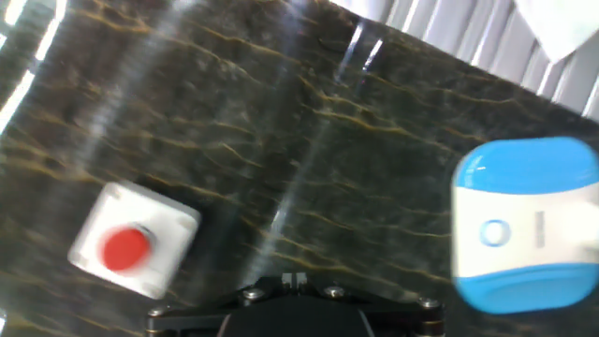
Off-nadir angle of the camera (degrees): 8
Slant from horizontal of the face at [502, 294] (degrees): 18
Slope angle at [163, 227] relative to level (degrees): 1
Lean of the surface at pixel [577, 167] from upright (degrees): 76
